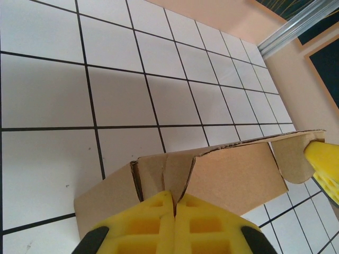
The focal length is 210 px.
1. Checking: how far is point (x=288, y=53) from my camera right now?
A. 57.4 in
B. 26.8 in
B
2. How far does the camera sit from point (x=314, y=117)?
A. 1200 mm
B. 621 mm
B
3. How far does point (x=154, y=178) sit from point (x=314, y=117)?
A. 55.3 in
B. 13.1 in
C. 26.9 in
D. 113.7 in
C
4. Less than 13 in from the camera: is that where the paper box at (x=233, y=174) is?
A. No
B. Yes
B
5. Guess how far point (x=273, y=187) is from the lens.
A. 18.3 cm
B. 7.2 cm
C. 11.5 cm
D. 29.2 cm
A
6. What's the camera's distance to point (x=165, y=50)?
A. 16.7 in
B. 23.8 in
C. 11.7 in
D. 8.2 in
A
